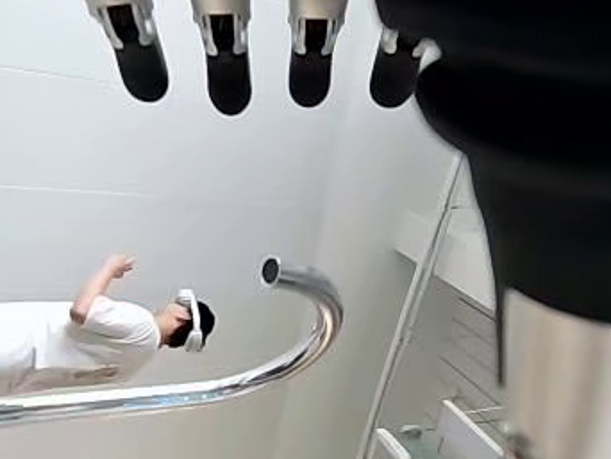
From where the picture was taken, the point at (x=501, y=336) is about 8 cm away.
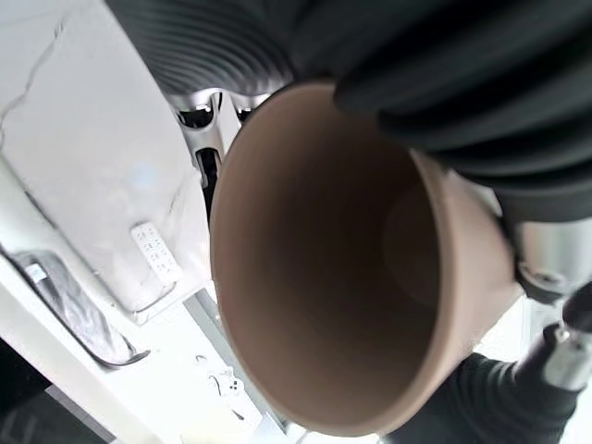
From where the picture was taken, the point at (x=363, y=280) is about 14 cm away.
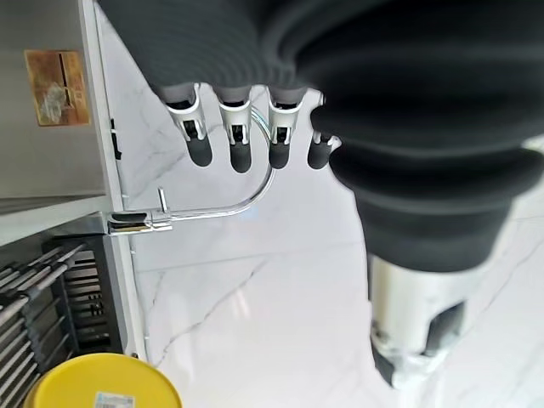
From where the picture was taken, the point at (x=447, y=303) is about 7 cm away.
